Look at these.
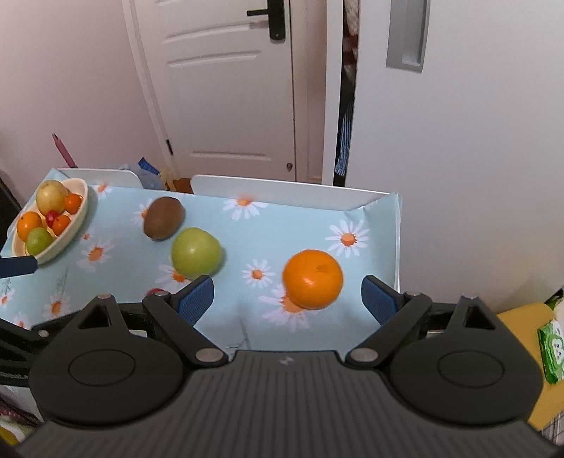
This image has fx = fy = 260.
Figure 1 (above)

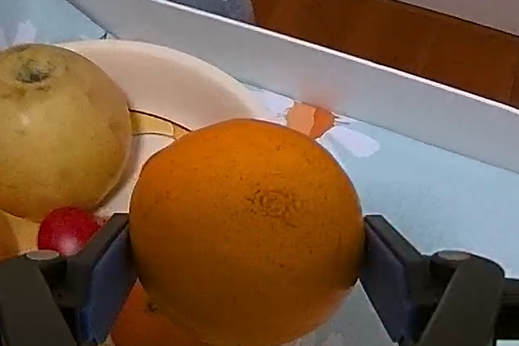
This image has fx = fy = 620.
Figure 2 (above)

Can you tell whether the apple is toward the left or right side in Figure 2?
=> Left.
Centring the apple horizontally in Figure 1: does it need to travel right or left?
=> Right.
